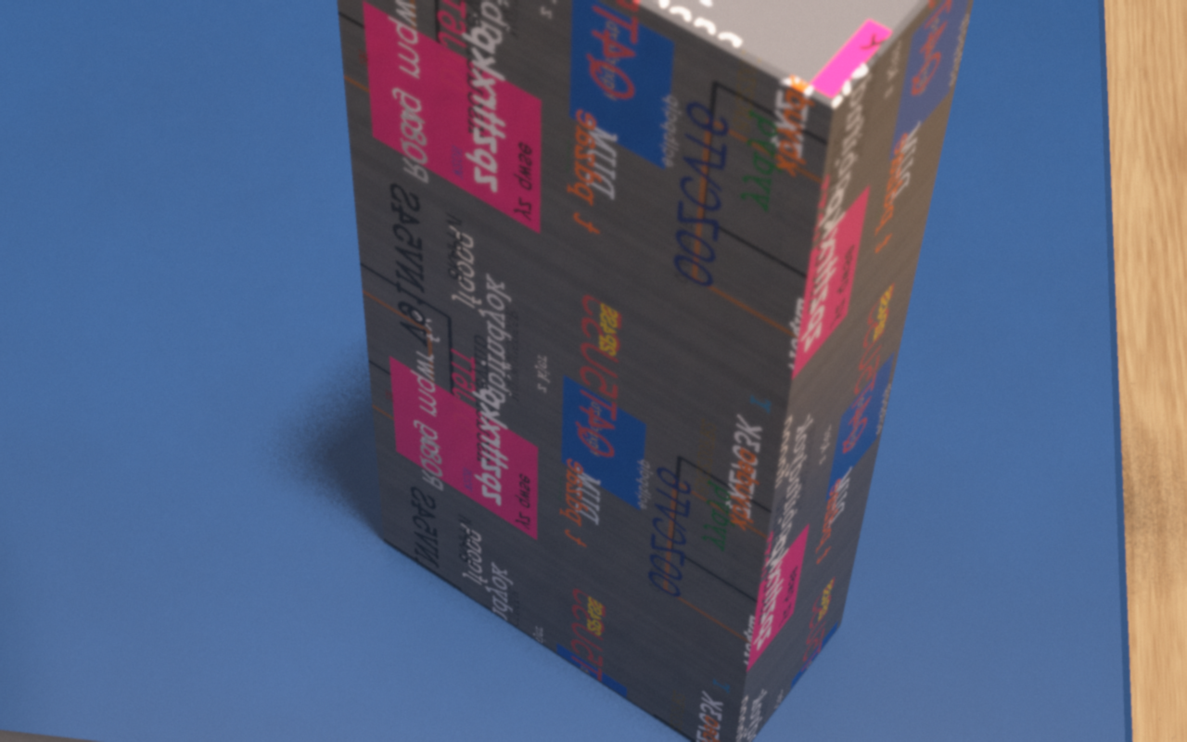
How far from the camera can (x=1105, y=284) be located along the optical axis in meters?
0.55

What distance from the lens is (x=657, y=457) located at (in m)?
0.41

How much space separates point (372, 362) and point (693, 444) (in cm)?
7.7

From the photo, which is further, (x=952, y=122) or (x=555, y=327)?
(x=952, y=122)

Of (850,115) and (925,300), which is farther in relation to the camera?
(925,300)

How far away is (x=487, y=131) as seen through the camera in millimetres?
375

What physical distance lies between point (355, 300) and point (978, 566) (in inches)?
5.80

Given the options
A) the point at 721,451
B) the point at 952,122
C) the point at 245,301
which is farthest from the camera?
the point at 952,122

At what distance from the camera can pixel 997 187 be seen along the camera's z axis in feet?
1.85

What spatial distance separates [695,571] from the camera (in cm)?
43.1

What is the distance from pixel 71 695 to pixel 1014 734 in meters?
0.18

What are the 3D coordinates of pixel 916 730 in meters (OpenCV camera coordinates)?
(0.064, 0.071, 0.483)

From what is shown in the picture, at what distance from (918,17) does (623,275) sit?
0.07m

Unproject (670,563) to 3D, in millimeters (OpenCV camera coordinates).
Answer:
(14, 34, 435)

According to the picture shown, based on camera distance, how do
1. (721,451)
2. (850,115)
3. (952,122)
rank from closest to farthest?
(850,115) → (721,451) → (952,122)

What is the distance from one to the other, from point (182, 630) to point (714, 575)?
0.12 meters

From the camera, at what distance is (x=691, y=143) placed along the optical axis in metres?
0.34

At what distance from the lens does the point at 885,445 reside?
522 mm

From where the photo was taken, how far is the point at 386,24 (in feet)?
1.22

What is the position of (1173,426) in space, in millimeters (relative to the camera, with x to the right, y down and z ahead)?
(330, 31, 1396)

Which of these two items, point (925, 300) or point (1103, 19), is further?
point (1103, 19)

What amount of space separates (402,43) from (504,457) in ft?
0.32

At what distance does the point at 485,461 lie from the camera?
1.482 feet
